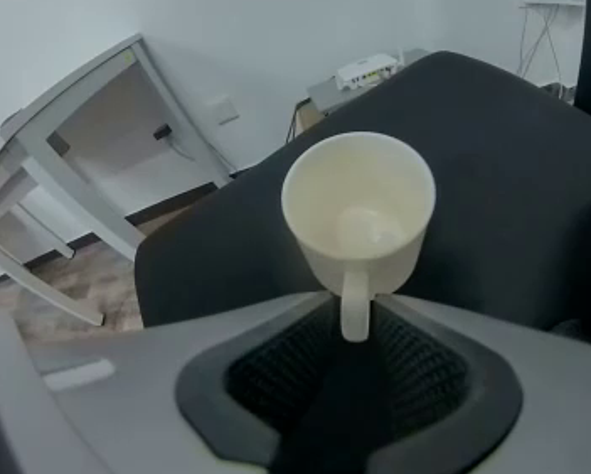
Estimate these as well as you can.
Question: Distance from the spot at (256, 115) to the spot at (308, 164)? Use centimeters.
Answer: ~88.1 centimeters.

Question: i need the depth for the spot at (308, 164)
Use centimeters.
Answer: ~13.5 centimeters.

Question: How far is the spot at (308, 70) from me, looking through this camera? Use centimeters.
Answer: ~74.8 centimeters.

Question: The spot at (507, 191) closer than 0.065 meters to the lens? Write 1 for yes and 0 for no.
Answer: 0

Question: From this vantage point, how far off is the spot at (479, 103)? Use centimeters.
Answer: ~20.3 centimeters.

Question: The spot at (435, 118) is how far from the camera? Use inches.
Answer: ~8.8 inches.

